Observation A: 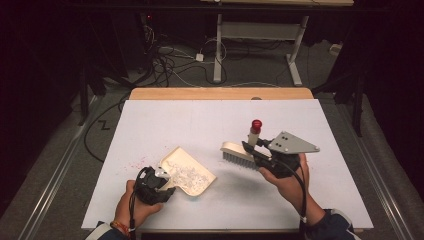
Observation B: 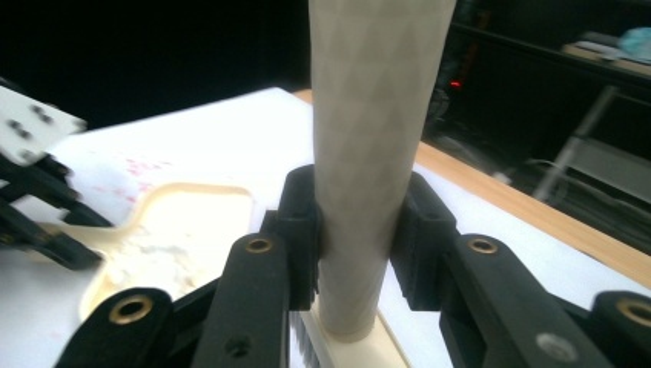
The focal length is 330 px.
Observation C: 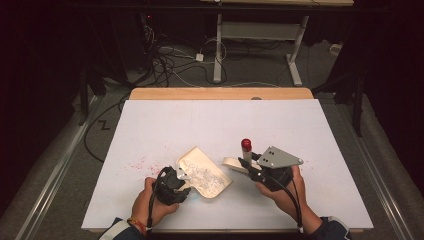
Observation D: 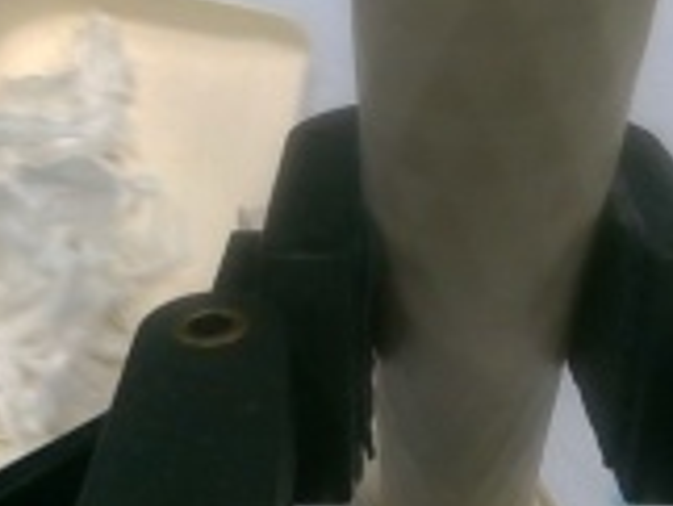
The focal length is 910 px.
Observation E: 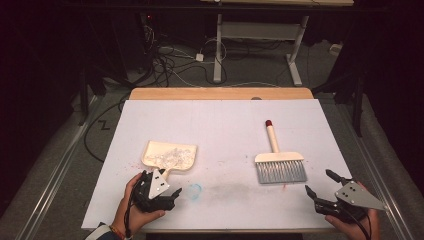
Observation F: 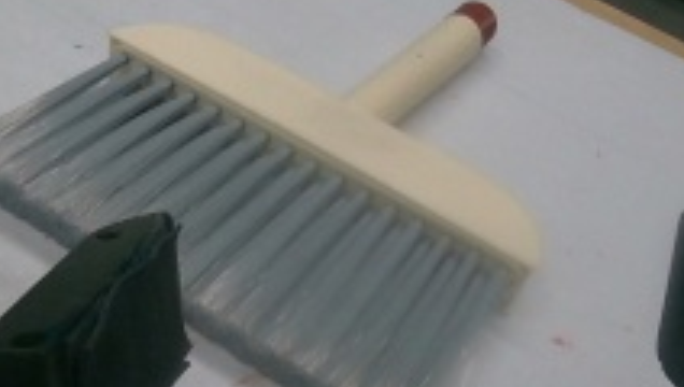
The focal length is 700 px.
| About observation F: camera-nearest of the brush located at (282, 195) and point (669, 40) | The brush located at (282, 195) |
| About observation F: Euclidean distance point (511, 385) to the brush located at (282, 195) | 8.7 centimeters |
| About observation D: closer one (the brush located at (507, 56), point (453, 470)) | The brush located at (507, 56) |
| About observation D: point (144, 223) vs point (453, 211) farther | Point (144, 223) |
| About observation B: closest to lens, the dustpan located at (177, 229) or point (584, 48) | The dustpan located at (177, 229) |
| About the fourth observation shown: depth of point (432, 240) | 8.2 centimeters |
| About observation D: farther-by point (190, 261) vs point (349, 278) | 18.3 centimeters |
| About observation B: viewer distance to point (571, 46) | 99.3 centimeters |
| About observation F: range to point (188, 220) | 19.8 centimeters |
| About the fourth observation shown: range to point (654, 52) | 36.0 centimeters |
